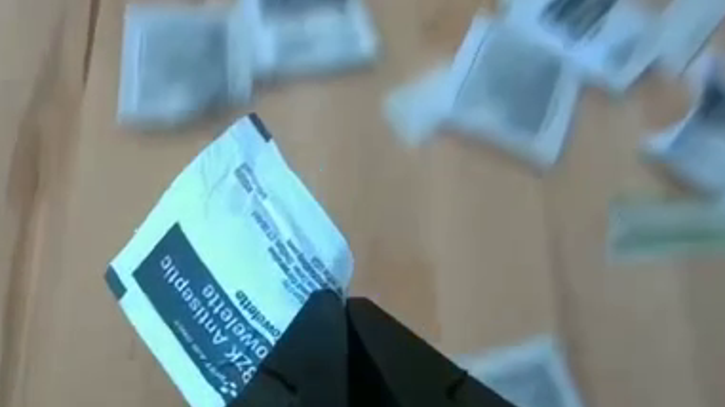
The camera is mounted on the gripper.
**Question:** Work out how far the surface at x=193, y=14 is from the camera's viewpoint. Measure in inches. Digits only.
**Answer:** 9.7

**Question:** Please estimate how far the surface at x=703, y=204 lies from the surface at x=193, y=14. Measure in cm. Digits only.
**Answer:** 21.1

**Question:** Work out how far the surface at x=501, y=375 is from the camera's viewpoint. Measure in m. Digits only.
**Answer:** 0.211

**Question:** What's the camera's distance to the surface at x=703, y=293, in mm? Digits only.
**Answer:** 233

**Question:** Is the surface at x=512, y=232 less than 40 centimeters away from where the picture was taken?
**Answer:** yes

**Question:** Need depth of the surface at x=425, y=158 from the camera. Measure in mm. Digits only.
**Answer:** 237

